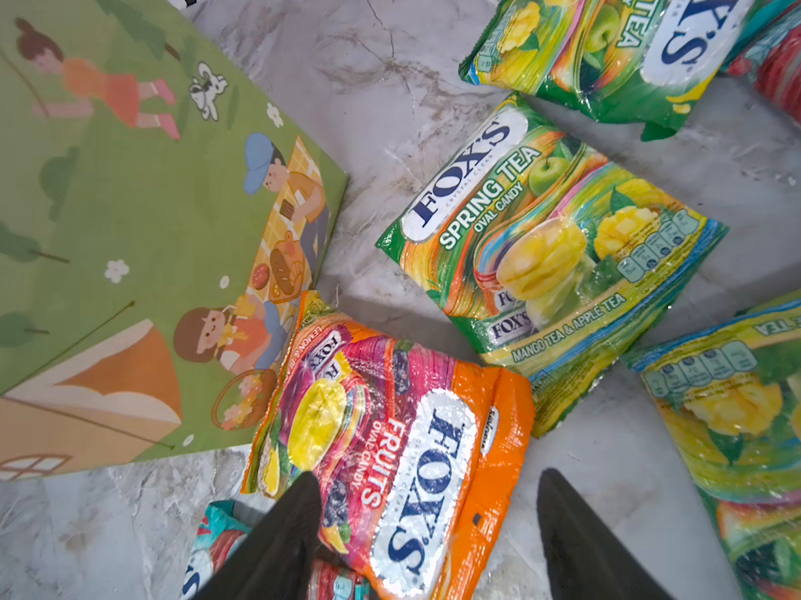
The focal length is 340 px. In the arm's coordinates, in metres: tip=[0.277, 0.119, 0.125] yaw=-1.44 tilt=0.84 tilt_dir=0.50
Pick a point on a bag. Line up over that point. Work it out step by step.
Bag: at (552, 251)
Where the gripper would land: (495, 455)
Offset right in the image ≈ 0.037 m
Offset up in the image ≈ 0.098 m
Image right, in the arm's axes = (cos(yaw), sin(yaw)) = (cos(-1.44), sin(-1.44)) = (0.130, -0.991)
Image up, in the arm's axes = (-sin(yaw), cos(yaw)) = (0.991, 0.130)
Move = offset right * image right + offset up * image up = 0.037 * (0.130, -0.991) + 0.098 * (0.991, 0.130) = (0.102, -0.024) m
Goal = tip + move = (0.277, 0.119) + (0.102, -0.024) = (0.379, 0.095) m
Distance to move = sqrt(0.102^2 + (-0.024)^2) = 0.105 m
Lined up to begin with (within 0.02 m)? 0.105 >= 0.02, so no
